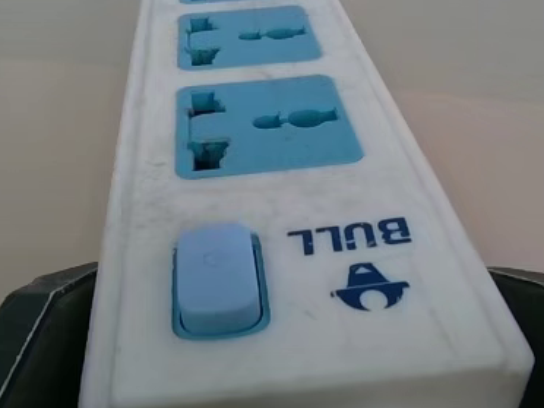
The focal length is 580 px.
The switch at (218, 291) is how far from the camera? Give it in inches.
It's 3 in away.
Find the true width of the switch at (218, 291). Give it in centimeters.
About 1 cm across.
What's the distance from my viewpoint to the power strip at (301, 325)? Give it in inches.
Somewhere near 3 in.
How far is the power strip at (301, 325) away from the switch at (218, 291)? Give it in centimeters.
Roughly 1 cm in a straight line.
